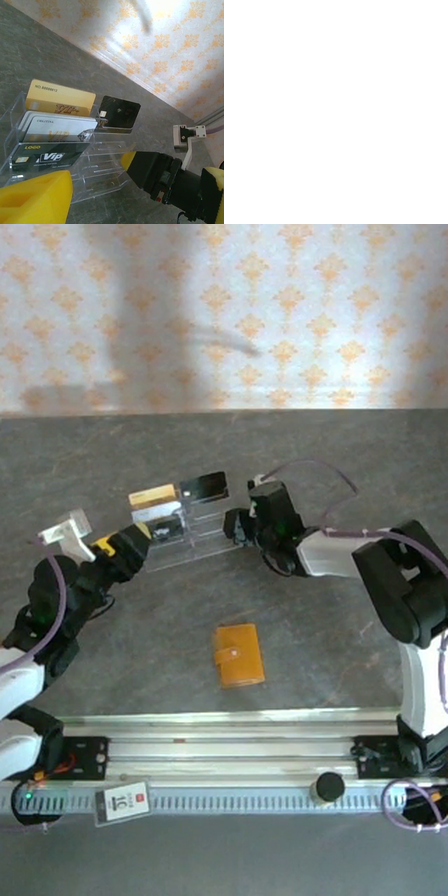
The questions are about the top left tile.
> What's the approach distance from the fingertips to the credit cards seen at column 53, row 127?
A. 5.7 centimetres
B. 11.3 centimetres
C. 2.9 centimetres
B.
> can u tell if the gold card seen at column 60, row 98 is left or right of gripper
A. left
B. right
A.
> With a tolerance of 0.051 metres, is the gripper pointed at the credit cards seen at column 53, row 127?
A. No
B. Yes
A.
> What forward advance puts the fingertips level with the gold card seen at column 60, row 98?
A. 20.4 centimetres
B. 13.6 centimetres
B.
